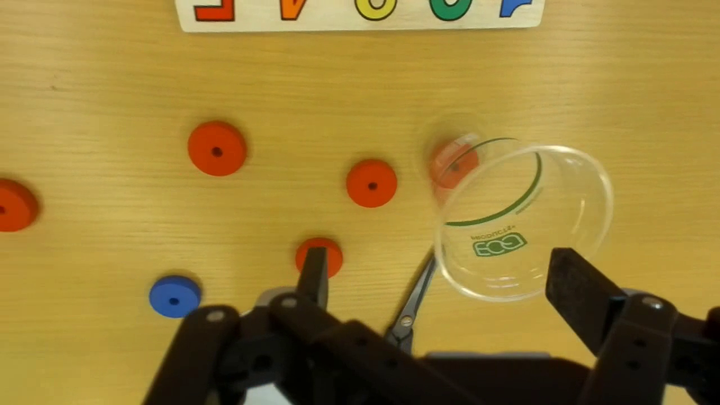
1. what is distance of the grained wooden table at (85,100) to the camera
25.6 centimetres
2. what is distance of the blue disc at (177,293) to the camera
32.6 centimetres
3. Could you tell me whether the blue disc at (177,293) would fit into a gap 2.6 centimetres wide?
no
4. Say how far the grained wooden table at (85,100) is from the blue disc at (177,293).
15.4 centimetres
